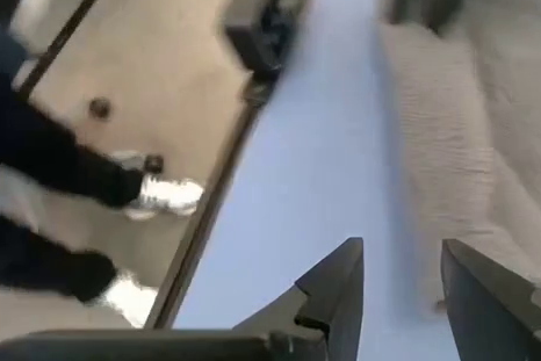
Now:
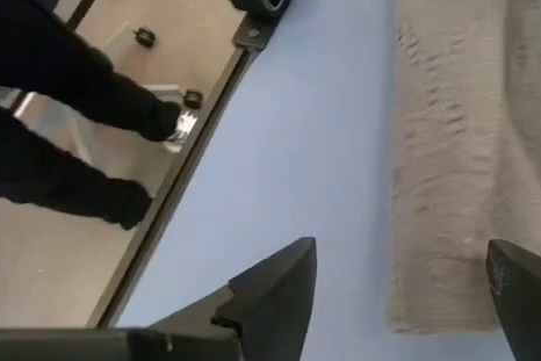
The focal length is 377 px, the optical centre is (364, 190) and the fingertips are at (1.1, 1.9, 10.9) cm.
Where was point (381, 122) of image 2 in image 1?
[381, 155]
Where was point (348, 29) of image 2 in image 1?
[341, 81]
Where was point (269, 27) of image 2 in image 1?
[269, 84]
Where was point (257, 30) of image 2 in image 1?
[262, 87]
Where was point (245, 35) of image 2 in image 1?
[251, 91]
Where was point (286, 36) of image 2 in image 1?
[287, 91]
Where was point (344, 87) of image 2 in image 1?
[345, 129]
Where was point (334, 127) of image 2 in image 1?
[342, 162]
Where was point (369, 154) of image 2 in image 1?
[376, 182]
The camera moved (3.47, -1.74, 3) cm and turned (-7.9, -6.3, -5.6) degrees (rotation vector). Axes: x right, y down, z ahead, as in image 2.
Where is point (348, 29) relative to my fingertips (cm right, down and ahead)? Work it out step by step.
In image 1: (341, 81)
Lens distortion: small
Without the rotation = (341, 81) rotated by (7.9, 6.3, 5.6) degrees = (396, 22)
Disparity in x = 396 - 348 = 48 px
Pixels from centre = 396 - 364 = 32 px
Depth = (focal length × move right - pixels from centre × move ahead) / disparity = (377 × 3.47 - 32 × 3) / 48 = (1308.19 - 96) / 48 = 1212.19 / 48 = 25.3 cm
Right of the camera = (x - centre x) × depth / focal length = (348 - 364) × 25.3 / 377 = -1.1 cm
Down from the camera = (y - centre y) × depth / focal length = (29 - 190) × 25.3 / 377 = -10.8 cm
From the fingertips = (right, down, depth) - fingertips = (-1.1, -10.8, 25.3) - (1.1, 1.9, 10.9) = (-2.2, -12.7, 14.4) cm
If I closed now, would that point be between the fingertips? no
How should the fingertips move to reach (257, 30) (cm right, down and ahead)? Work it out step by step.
In image 1: (262, 87)
Lens distortion: small
Without the rotation = (262, 87) rotated by (7.9, 6.3, 5.6) degrees = (315, 24)
Disparity in x = 315 - 257 = 58 px
Pixels from centre = 315 - 364 = -49 px
Depth = (focal length × move right - pixels from centre × move ahead) / disparity = (377 × 3.47 - (-49) × 3) / 58 = (1308.19 - (-147)) / 58 = 1455.19 / 58 = 25.1 cm
Right of the camera ≈ -7.3 cm
Down from the camera ≈ -10.8 cm
From the fingertips = (right, down, depth) - fingertips = (-7.3, -10.8, 25.1) - (1.1, 1.9, 10.9) = (-8.4, -12.7, 14.2) cm
If I closed now, would that point be between the fingertips? no
